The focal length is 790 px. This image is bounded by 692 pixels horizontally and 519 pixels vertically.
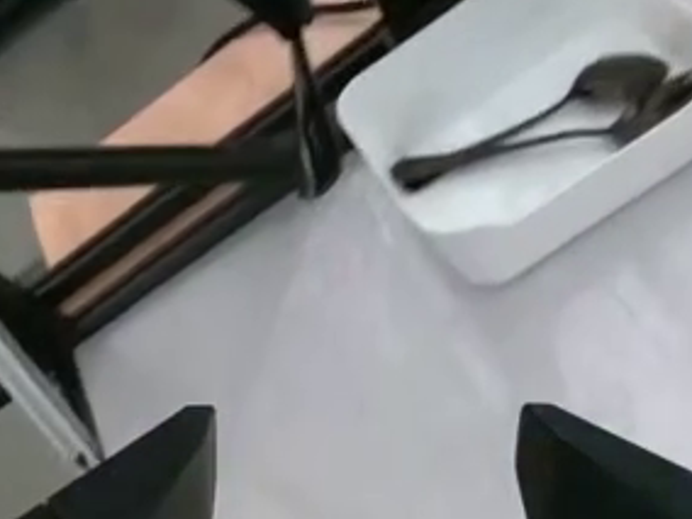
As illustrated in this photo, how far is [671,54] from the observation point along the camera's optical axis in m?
0.490

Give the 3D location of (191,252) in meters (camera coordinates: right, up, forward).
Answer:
(-0.114, 0.005, 0.571)

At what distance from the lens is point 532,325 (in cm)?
45.3

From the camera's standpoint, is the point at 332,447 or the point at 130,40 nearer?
the point at 332,447

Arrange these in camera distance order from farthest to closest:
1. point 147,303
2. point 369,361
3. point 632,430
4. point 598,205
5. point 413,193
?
point 147,303 > point 413,193 > point 369,361 > point 598,205 > point 632,430

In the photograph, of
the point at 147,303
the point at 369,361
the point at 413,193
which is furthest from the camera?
the point at 147,303

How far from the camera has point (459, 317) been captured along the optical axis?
1.548ft

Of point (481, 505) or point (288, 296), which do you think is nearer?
point (481, 505)

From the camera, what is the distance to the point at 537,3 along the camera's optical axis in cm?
49.2

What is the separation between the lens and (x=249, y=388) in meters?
0.505

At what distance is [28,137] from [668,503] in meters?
2.324

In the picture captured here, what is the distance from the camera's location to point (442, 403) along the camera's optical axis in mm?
451

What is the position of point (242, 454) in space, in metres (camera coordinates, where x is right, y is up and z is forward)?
(-0.066, -0.122, 0.485)

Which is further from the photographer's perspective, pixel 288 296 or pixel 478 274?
pixel 288 296

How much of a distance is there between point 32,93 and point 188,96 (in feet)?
5.975

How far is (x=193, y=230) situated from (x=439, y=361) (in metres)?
0.215

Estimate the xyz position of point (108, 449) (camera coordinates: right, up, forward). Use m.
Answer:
(-0.165, -0.131, 0.527)

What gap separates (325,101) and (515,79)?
0.466ft

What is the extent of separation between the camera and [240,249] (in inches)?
22.27

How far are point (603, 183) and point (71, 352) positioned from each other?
1.274ft

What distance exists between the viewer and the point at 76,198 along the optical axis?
25.84 inches

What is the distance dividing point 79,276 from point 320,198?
0.654ft

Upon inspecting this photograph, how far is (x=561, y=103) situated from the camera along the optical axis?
505 mm
